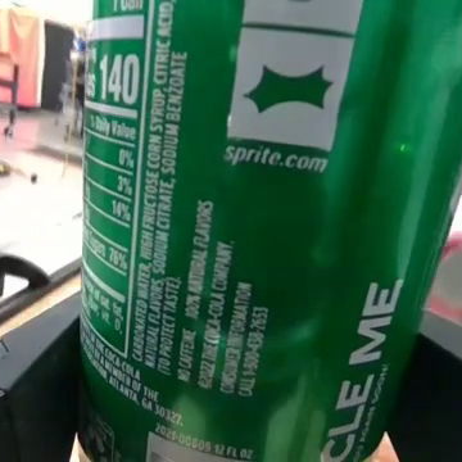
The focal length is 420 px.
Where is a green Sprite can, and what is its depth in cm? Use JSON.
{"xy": [282, 111], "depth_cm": 5.2}
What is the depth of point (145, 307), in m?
0.06
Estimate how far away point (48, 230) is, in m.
2.95
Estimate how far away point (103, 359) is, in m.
0.07
